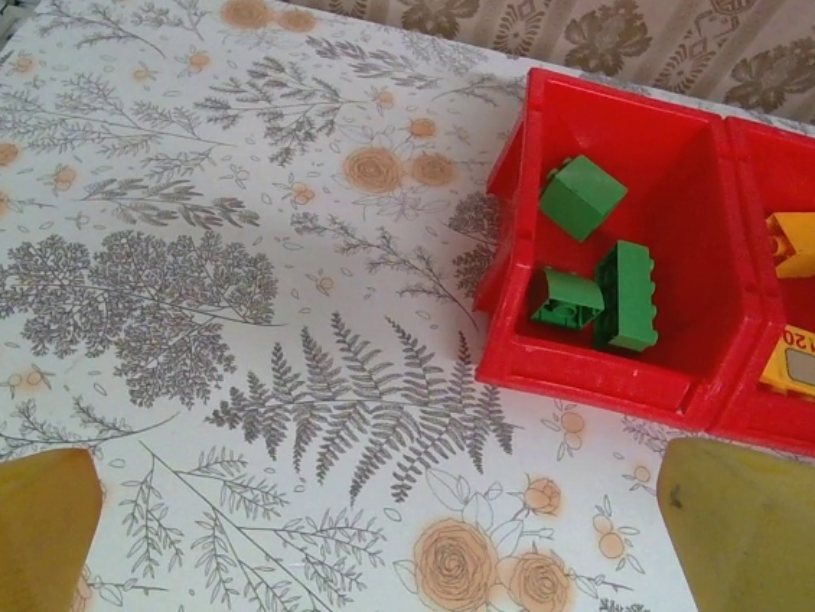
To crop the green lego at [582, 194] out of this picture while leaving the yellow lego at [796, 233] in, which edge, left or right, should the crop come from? Left
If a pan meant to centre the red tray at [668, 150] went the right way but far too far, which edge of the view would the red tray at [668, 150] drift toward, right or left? Left
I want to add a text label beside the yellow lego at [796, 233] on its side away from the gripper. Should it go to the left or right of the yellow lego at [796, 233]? Right
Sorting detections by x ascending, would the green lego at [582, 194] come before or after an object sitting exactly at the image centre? After
